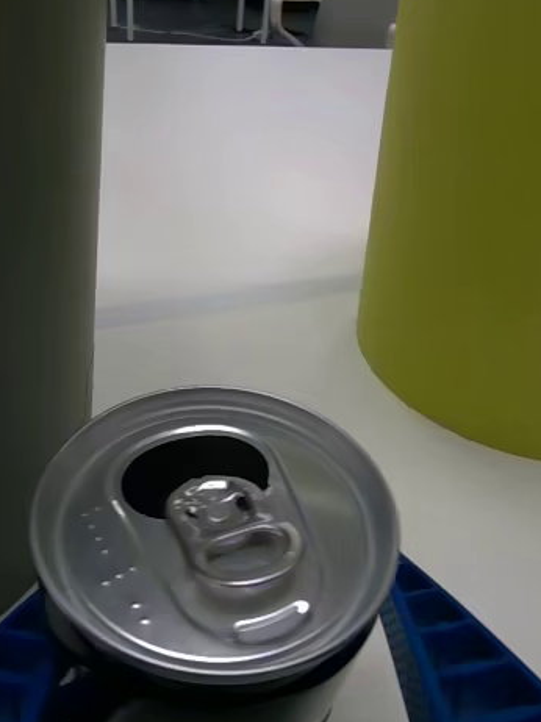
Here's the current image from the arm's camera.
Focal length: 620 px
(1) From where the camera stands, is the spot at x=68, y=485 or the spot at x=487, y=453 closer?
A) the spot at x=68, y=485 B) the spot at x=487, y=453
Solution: A)
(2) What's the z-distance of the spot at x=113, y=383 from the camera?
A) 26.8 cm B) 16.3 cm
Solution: A)
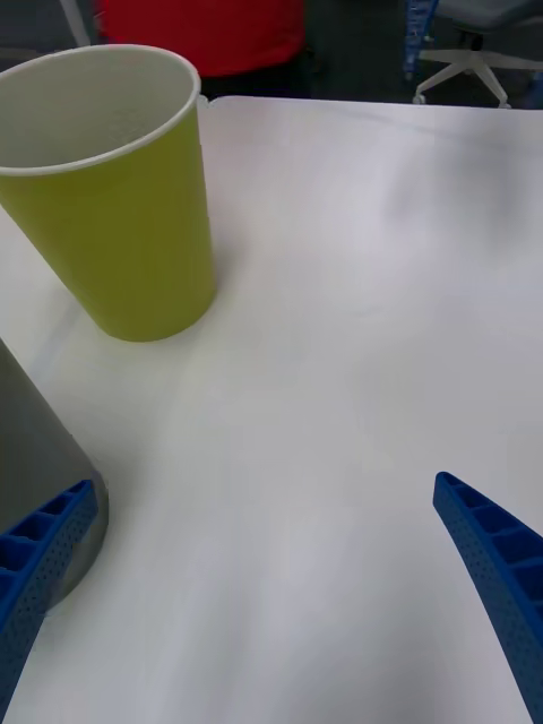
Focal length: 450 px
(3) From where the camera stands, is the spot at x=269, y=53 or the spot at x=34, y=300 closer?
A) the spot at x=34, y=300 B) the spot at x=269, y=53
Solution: A)
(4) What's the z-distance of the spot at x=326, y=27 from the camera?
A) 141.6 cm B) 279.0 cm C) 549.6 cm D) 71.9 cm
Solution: B)
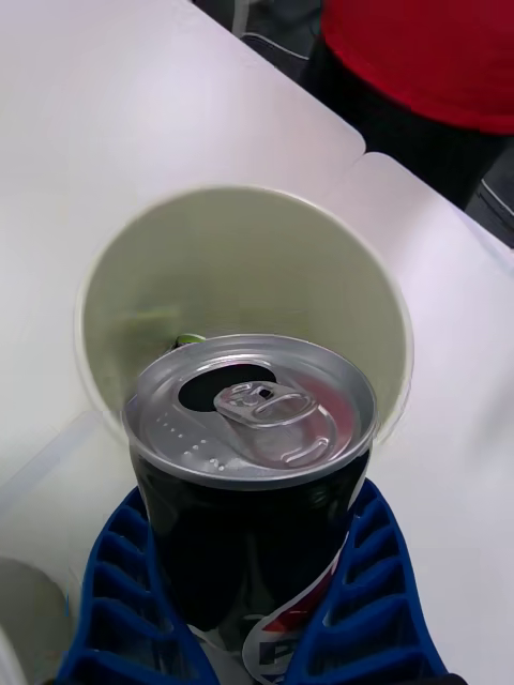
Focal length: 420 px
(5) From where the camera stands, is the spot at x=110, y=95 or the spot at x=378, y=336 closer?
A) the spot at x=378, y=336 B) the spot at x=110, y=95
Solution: A)
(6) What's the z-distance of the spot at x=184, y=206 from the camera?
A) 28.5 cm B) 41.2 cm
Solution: A)
